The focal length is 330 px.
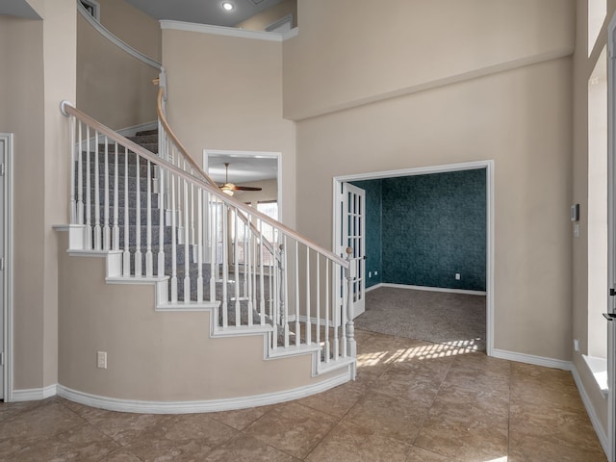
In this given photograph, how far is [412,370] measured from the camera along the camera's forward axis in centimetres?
307

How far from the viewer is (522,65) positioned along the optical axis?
318 cm

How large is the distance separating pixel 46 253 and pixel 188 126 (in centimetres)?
245

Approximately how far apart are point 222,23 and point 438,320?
6.84 meters

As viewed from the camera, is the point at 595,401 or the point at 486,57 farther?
the point at 486,57

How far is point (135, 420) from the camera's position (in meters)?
2.25

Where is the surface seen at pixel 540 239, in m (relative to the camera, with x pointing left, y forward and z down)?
(-2.20, 3.14, 0.08)

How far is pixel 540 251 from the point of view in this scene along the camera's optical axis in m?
3.14

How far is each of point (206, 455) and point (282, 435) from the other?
463 mm

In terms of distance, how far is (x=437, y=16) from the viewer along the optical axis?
135 inches

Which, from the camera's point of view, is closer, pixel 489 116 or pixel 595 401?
pixel 595 401

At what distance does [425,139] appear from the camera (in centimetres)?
371

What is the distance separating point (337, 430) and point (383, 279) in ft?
19.4

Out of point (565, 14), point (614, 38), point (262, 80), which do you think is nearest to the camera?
point (614, 38)

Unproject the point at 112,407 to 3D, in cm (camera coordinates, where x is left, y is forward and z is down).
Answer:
(141, 238, 127)

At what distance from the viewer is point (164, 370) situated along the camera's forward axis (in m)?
2.33

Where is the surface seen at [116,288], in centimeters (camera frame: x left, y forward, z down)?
(136, 236, 41)

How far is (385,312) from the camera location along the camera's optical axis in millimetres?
5246

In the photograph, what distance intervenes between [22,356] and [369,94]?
4.09m

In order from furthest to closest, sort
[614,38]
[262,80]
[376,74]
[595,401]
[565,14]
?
[262,80] > [376,74] > [565,14] > [595,401] > [614,38]

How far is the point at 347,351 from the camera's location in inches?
118

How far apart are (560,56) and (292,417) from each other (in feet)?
12.5

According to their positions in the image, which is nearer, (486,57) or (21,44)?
(21,44)
